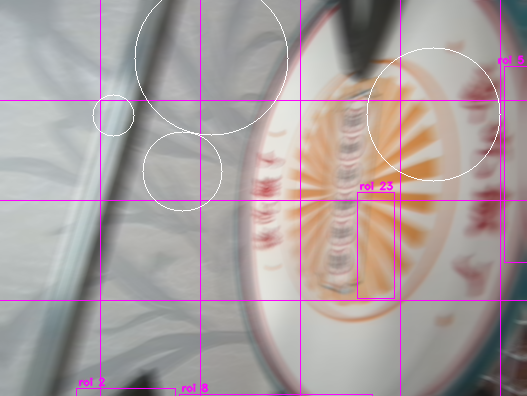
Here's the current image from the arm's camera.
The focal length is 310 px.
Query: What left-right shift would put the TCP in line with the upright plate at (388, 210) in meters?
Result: Should be 0.038 m to the right.
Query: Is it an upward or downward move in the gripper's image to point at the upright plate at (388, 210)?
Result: Move the hand up.
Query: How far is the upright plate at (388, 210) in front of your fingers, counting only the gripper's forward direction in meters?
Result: Roughly 0.060 m ahead of the tips.
